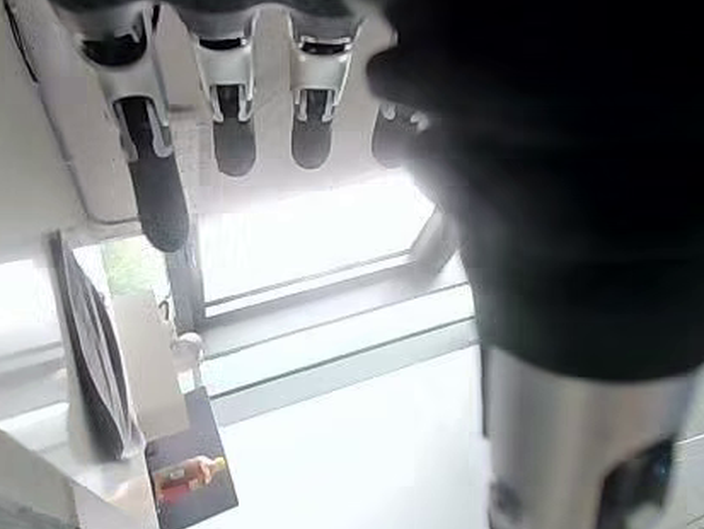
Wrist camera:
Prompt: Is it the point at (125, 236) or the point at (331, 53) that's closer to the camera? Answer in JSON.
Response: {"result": "point at (331, 53)"}

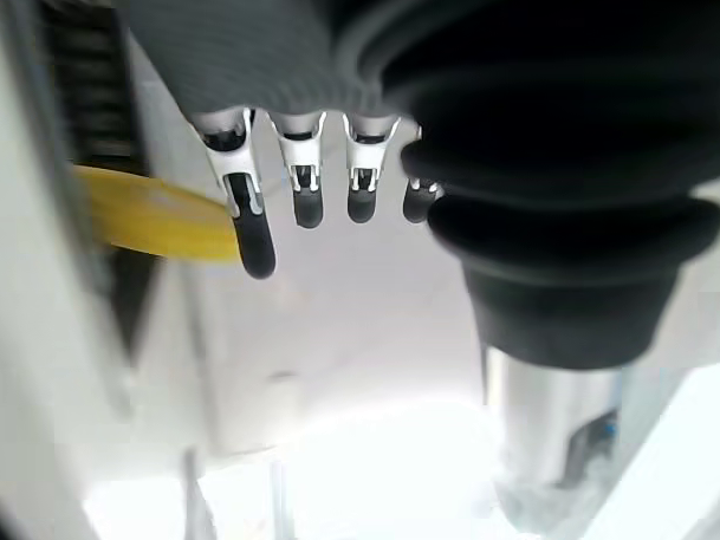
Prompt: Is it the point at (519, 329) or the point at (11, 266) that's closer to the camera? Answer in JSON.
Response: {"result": "point at (519, 329)"}

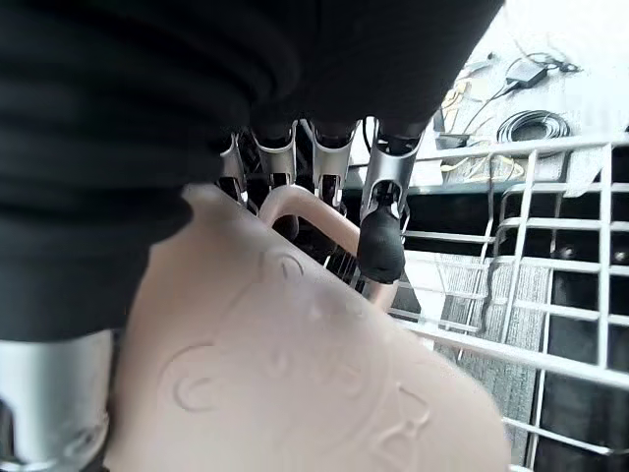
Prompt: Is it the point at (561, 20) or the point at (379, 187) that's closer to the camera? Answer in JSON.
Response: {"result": "point at (379, 187)"}

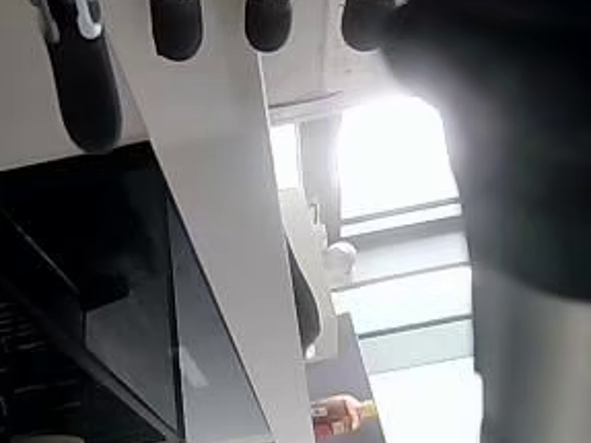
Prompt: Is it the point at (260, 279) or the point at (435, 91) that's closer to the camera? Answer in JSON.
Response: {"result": "point at (435, 91)"}

